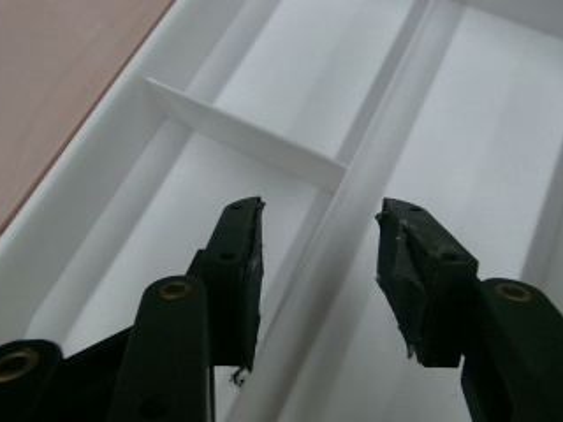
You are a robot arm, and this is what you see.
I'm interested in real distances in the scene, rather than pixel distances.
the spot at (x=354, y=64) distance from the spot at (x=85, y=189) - 113 mm.
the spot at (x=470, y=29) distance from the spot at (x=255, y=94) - 97 mm.
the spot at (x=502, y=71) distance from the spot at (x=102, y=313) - 180 mm.
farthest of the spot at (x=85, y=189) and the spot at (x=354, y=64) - The spot at (x=354, y=64).
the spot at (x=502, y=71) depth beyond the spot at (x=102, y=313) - 23 mm.
